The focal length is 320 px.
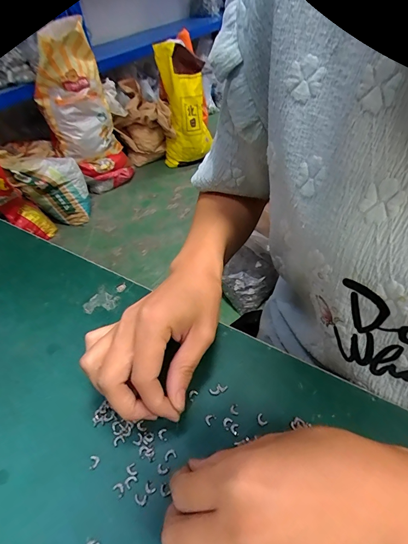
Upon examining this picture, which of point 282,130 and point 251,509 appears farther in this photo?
point 282,130

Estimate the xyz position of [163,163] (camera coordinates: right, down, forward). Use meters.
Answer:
(-0.263, -0.697, 2.094)

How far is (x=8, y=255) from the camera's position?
381 mm

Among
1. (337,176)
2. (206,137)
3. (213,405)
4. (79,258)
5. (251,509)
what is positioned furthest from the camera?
(206,137)

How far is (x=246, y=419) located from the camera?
0.768ft

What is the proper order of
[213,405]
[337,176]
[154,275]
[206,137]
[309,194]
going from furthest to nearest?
[206,137] → [154,275] → [213,405] → [309,194] → [337,176]

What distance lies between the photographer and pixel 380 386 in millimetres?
239

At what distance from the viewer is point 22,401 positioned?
25.9cm

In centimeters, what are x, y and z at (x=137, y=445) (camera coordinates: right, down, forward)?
(-4.6, 12.0, 22.6)

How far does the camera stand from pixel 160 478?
211mm

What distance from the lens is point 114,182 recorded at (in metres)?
1.943

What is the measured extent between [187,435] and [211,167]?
0.841ft

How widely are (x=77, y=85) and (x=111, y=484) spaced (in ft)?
5.535

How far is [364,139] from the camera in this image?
7.07 inches

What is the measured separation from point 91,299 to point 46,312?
44 mm

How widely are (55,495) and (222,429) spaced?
0.381 feet

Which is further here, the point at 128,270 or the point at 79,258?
the point at 128,270

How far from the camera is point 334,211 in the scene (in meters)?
0.195

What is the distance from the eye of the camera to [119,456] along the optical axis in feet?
0.729

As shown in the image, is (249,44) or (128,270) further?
(128,270)

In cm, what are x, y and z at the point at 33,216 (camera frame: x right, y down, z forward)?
(-93.0, -30.3, 177.2)

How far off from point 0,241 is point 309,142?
14.73 inches
